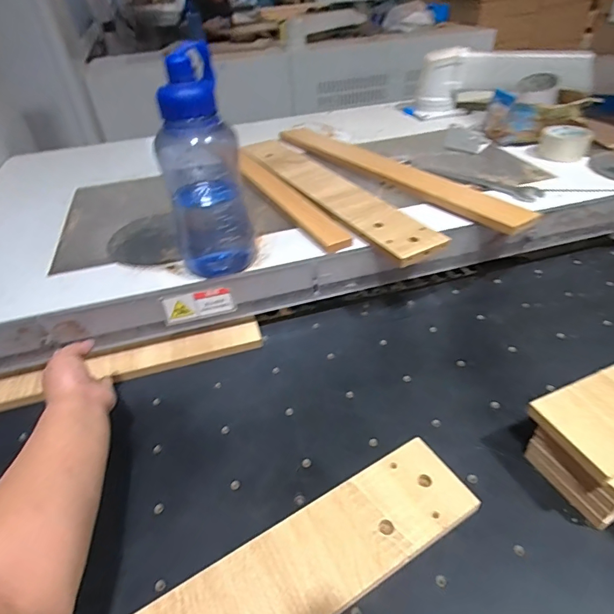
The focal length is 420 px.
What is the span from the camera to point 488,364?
1.908 ft

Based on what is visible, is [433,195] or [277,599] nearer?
[277,599]

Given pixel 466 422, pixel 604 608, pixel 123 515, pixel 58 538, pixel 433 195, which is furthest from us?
pixel 433 195

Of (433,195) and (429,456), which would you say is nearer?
(429,456)

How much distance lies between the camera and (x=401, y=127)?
1.063m

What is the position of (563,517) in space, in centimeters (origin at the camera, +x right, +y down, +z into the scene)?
(25.4, 20.9, 41.6)

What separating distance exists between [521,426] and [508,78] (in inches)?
34.33

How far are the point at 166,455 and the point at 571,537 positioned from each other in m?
0.434

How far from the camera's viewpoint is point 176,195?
571mm

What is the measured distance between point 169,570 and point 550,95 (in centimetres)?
109.7

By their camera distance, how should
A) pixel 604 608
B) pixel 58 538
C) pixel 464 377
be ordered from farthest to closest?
pixel 464 377 > pixel 604 608 > pixel 58 538

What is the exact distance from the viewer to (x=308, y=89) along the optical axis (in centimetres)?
225.1

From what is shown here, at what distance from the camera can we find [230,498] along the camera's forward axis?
452 millimetres

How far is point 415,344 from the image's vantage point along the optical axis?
24.30 inches

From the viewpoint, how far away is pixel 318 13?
2.368m

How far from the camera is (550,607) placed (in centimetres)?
36.0

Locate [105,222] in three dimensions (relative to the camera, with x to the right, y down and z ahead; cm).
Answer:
(-36.8, -15.4, 76.4)

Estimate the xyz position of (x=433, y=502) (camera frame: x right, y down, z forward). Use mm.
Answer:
(126, 196, 420)

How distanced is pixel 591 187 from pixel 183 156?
2.224 ft

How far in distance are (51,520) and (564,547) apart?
44.9 cm

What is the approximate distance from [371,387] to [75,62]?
193.4cm

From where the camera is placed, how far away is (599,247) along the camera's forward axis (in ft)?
2.562

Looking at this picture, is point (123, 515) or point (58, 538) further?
point (123, 515)
